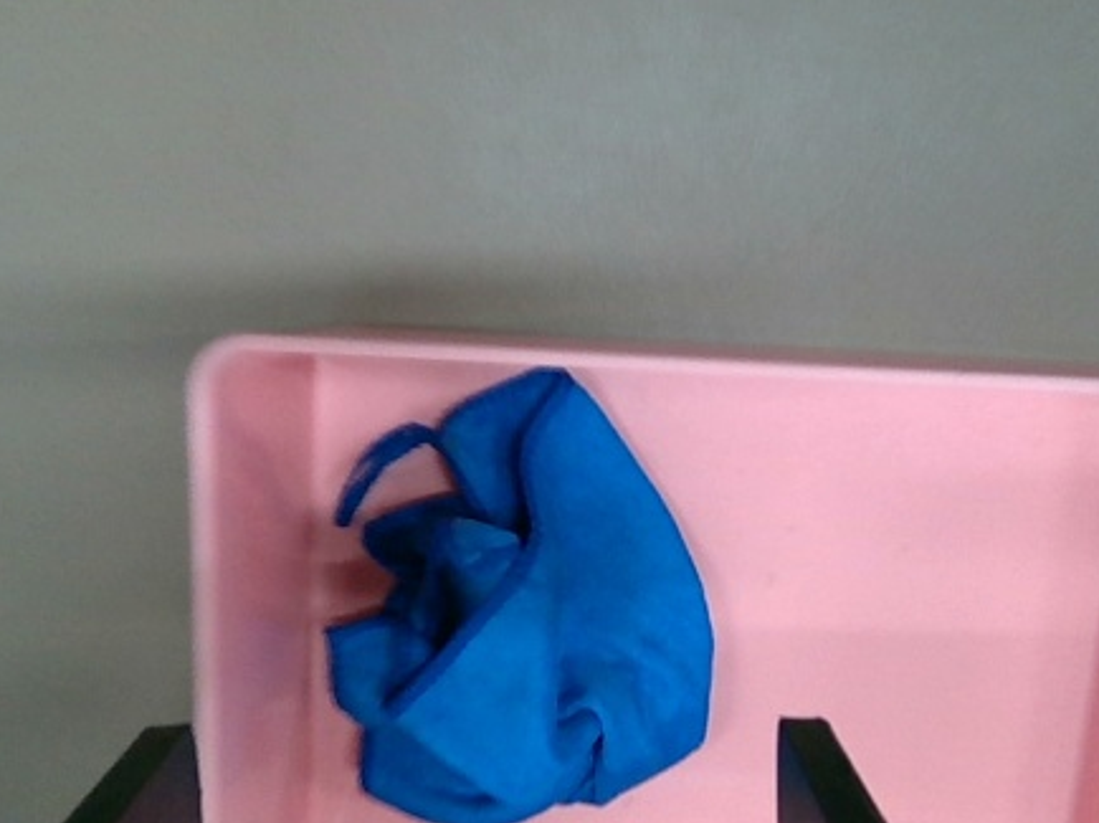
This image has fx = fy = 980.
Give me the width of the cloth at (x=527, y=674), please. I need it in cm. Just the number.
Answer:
13.3
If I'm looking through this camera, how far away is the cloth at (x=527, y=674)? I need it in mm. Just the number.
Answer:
317
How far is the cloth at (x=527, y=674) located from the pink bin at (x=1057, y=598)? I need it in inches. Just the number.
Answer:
8.1
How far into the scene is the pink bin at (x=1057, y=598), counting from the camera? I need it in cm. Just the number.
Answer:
36.7
